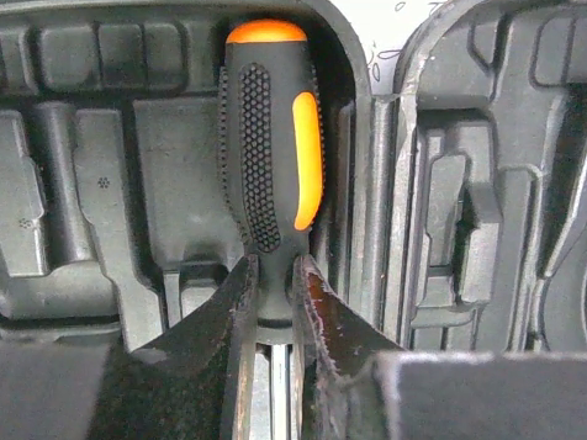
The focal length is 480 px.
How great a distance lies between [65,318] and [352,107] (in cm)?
12.0

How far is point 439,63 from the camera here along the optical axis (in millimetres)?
155

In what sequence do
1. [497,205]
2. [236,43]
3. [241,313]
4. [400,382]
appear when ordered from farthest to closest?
[497,205], [236,43], [241,313], [400,382]

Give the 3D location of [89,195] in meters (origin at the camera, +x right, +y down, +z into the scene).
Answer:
(-0.060, -0.007, 0.140)

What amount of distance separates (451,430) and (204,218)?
0.130 meters

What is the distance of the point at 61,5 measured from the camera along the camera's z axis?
11.5 cm

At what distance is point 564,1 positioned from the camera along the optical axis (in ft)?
0.423

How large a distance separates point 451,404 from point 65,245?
0.142m

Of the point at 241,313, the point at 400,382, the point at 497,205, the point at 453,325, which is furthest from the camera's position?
the point at 453,325

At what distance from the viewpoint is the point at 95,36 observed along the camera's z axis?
0.137 m

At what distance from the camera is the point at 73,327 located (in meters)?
0.163

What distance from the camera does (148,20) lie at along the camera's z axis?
0.136 meters

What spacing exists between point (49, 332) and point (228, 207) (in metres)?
0.080

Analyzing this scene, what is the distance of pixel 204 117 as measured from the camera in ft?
0.470

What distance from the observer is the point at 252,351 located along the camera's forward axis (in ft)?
0.389

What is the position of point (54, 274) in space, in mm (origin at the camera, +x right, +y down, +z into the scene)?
(-82, 19, 162)

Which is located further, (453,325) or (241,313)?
(453,325)

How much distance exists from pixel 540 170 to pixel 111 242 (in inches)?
5.61

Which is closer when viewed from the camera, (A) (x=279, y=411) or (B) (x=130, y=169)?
(B) (x=130, y=169)

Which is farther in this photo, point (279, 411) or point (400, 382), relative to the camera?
point (279, 411)

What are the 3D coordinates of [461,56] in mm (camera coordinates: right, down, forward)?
(54, -53, 155)

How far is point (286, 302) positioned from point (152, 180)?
56mm

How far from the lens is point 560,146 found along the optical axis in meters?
0.162
